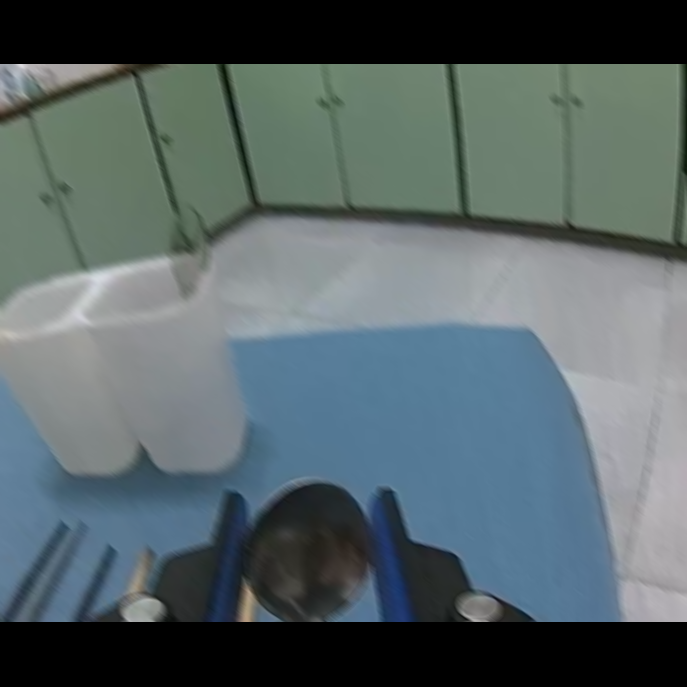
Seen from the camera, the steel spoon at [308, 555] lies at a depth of 112 millimetres.
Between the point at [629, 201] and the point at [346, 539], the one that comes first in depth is the point at [346, 539].
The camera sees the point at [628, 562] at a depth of 739 millimetres.
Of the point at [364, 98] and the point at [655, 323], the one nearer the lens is the point at [655, 323].
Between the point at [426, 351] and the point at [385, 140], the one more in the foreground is the point at [426, 351].
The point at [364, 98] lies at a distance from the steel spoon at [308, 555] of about 1890 millimetres.
